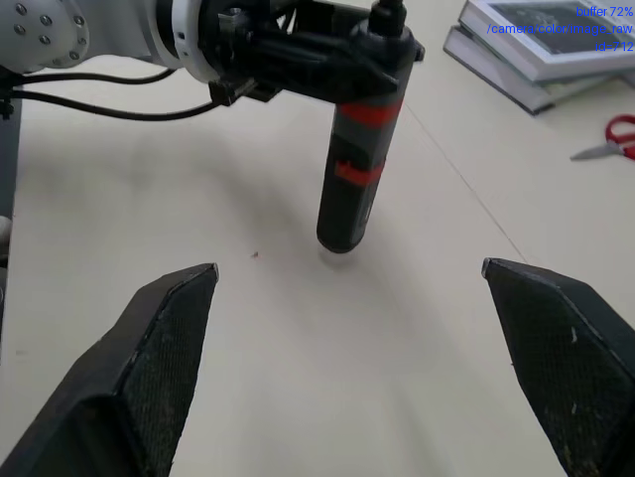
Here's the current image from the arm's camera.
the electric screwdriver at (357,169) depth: 0.212 m
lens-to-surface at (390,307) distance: 0.282 m
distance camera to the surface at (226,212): 0.307 m
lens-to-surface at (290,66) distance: 0.174 m
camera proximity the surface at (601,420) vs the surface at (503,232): The surface at (601,420)
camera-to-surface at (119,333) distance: 0.065 m
